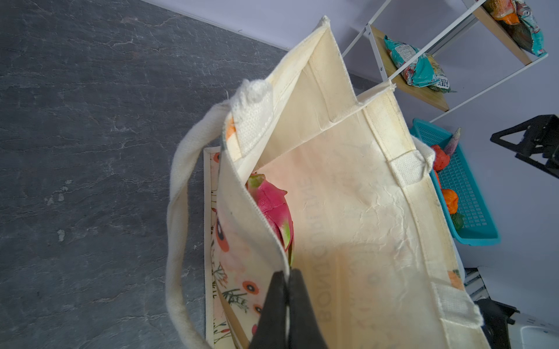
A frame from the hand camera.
(1) Distance of point x=147, y=107 relative to point x=64, y=116?
A: 1.4 cm
B: 5.6 cm
C: 11.0 cm
D: 2.8 cm
Solution: C
(2) What is the Euclidean distance between point x=84, y=80 and point x=363, y=281?
A: 32.5 cm
B: 52.8 cm
C: 85.8 cm
D: 20.0 cm
Solution: B
(3) Which of these two is further from the camera: point x=63, y=295, point x=84, y=80?
A: point x=63, y=295
B: point x=84, y=80
Solution: B
(4) distance from camera to point x=363, y=281?
A: 26.4 cm
B: 12.7 cm
Solution: A
(5) Find the depth of point x=261, y=317.
A: 6.7 cm
B: 10.7 cm
Solution: A
(6) In this photo, does point x=429, y=244 lie less than 12 cm from the point the shot was taken from?
A: Yes
B: No
Solution: B
